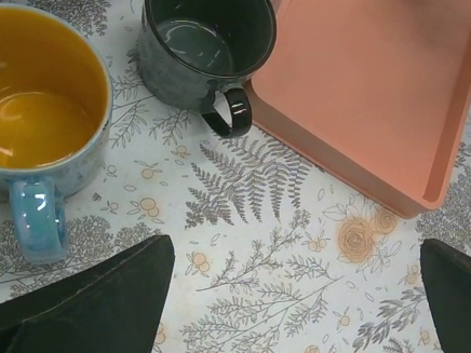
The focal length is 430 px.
Can you tell me whether the dark mug at (207, 35) is within 38cm of the gripper's fingertips in a straight line? Reply YES or NO.
YES

hey, in this photo is the pink tray at (364, 86) on the left or right side of the dark mug at (207, 35)?
right

Would a 20cm forward shift leave the gripper's fingertips short of the pink tray at (364, 86)? Reply YES or NO.
YES

